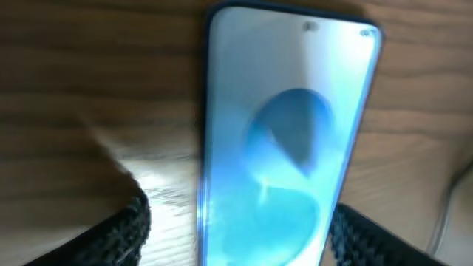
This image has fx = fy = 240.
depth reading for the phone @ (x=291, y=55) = 8.5 centimetres
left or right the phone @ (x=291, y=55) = Right
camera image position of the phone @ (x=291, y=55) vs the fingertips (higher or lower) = Higher
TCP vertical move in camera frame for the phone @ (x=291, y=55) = Up
